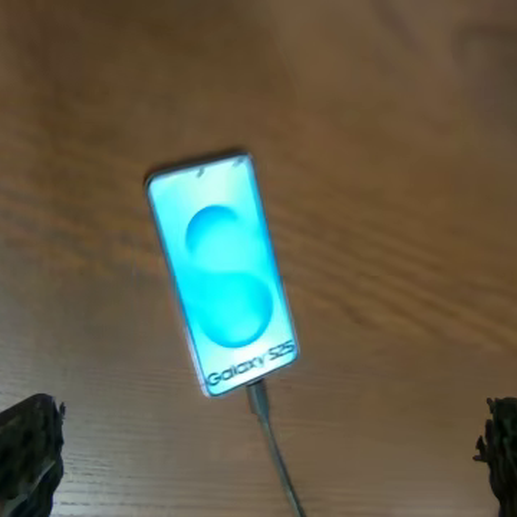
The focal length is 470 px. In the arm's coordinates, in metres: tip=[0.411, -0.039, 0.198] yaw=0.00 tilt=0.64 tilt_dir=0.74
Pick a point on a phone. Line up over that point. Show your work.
Phone: pixel (203, 191)
Where the gripper would land: (103, 301)
Gap right in the image ≈ 0.057 m
Gap up in the image ≈ 0.066 m
Image right, in the arm's axes = (cos(yaw), sin(yaw)) = (cos(0.00), sin(0.00)) = (1.000, 0.000)
Image up, in the arm's axes = (-sin(yaw), cos(yaw)) = (0.000, 1.000)
Move = gap right × image right + gap up × image up = 0.057 × (1.000, 0.000) + 0.066 × (0.000, 1.000) = (0.057, 0.066) m
New position = tip + move = (0.411, -0.039) + (0.057, 0.066) = (0.468, 0.027) m
Distance to move = √(0.057² + 0.066²) = 0.087 m
Lined up before moving (within 0.02 m)? 0.087 ≥ 0.02, so no
